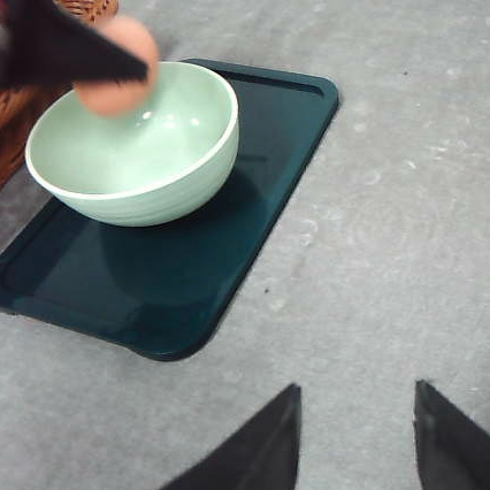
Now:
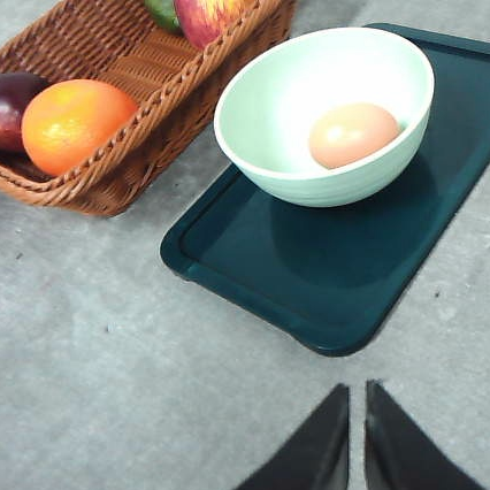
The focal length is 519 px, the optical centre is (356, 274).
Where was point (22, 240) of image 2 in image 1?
out of view
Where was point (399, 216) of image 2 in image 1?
[226, 227]
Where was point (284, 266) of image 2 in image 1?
[116, 286]
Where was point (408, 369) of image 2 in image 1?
[245, 359]
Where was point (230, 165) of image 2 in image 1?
[51, 198]
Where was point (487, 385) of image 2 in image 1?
[315, 359]
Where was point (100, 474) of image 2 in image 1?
out of view
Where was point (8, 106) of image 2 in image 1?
out of view
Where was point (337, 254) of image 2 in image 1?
[169, 268]
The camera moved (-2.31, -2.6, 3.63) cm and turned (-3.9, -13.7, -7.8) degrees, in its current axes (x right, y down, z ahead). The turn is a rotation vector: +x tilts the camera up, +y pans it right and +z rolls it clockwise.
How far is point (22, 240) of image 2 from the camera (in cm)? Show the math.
Same point in image 1: out of view, so can't triangulate
Estimated depth ≈ 38.2 cm
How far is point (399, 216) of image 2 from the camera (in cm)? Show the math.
Same point in image 1: (226, 227)
Lens distortion: small
With the camera's turn undone = (226, 227) rotated by (3.9, 13.7, 7.8) degrees = (362, 184)
Shift in x = 362 − 399 = -37 px
Pixels from centre = 362 − 356 = 6 px
Depth = (focal length × move right − pixels from centre × move ahead) / shift = (519 × (-2.31) − 6 × 3.63) / (-37) = (-1198.89 − 21.78) / (-37) = -1220.67 / (-37) = 33.0 cm
